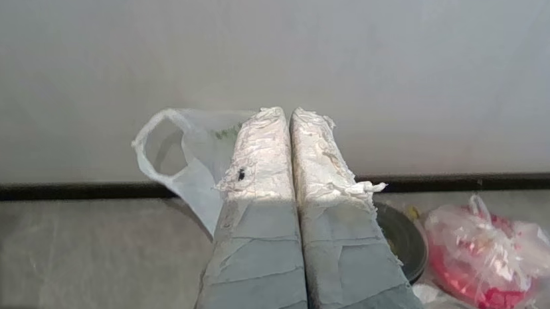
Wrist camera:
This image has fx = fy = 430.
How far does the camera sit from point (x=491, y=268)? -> Somewhere near 28.2 in.
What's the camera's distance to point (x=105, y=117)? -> Roughly 28.5 in.
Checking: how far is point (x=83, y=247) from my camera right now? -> 31.6 in or so.
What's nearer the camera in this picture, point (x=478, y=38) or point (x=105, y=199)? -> Going with point (x=478, y=38).
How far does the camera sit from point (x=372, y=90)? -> Looks like 28.1 in.
